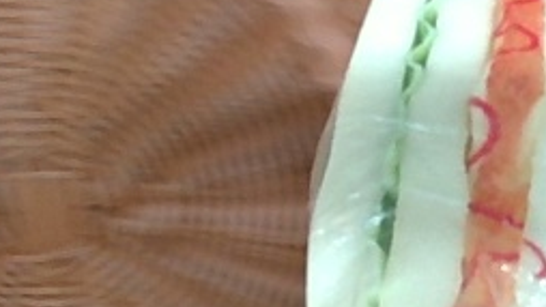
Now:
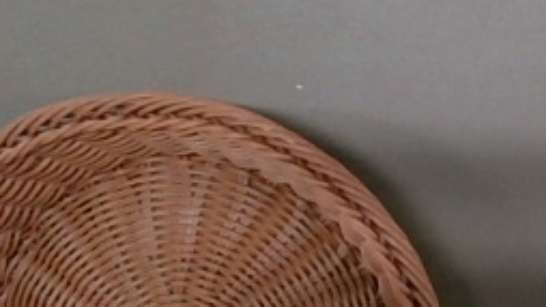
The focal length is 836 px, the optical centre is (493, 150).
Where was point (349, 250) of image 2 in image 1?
[300, 55]
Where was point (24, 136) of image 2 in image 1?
out of view
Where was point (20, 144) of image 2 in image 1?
out of view
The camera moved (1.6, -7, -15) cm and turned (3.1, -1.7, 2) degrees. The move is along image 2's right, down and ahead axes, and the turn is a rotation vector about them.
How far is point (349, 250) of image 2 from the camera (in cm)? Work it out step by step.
In image 1: (300, 55)
Lens distortion: small
With the camera's turn undone = (300, 55) rotated by (-3.1, 1.7, -2) degrees = (324, 107)
Disparity in y = 107 − 250 = -143 px
Pixels from centre = 107 − 150 = -43 px
Depth = (focal length × move down − pixels from centre × move ahead) ÷ disparity = (836 × (-7) − (-43) × (-15)) ÷ (-143) = (-5852 − 645) ÷ (-143) = -6497 ÷ (-143) = 45.4 cm
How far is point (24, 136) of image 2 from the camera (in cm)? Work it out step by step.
In image 1: out of view, so can't triangulate
Depth by eye ≈ 39.7 cm
